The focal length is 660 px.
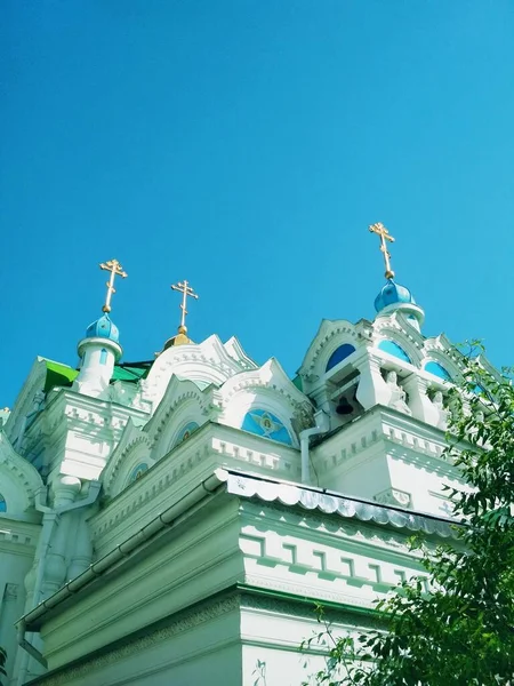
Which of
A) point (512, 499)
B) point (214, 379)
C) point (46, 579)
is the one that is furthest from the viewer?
point (214, 379)

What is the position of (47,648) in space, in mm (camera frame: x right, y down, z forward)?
(-2559, 3731, 8039)

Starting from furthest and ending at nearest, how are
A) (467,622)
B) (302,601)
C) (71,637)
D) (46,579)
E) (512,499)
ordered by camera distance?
(46,579) > (71,637) > (302,601) > (512,499) > (467,622)

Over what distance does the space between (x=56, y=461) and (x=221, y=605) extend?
10.7 m

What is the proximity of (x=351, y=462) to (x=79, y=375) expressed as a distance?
8405mm

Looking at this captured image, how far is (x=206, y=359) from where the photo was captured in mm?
17828

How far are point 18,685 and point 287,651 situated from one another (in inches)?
328

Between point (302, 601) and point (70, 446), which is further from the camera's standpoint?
point (70, 446)

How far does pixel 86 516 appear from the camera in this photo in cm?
1377

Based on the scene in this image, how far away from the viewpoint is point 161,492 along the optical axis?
1186cm

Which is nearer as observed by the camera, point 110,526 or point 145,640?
point 145,640

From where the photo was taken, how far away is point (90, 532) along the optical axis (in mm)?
13641

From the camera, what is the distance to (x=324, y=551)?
219 inches

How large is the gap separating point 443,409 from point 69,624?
794cm

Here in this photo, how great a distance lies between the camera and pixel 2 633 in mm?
12227

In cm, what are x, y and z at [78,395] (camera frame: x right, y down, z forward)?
(-416, 121, 1533)

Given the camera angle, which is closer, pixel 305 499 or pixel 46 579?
pixel 305 499

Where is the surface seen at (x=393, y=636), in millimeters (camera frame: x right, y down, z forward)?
(779, 1672, 3758)

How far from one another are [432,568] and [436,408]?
29.2 ft

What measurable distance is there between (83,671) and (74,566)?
642 cm

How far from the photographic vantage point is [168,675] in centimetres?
536

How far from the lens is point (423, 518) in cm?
622

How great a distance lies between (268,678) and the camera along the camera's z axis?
463 cm
